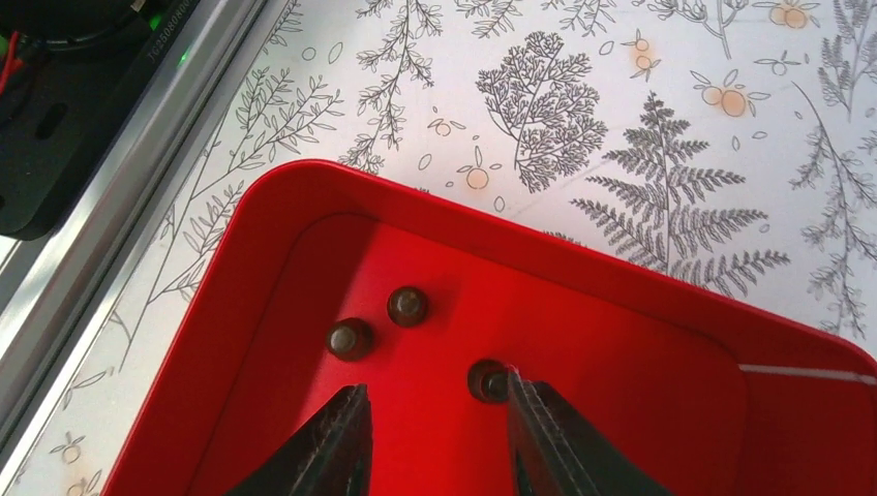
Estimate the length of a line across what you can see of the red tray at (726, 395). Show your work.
Real size ≈ 16.8 cm
Opposite edges: (181, 328), (808, 328)
Size in the image = 808 - 181 = 627 px
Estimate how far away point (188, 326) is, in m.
0.110
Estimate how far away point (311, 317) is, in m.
0.166
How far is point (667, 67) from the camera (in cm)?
19.9
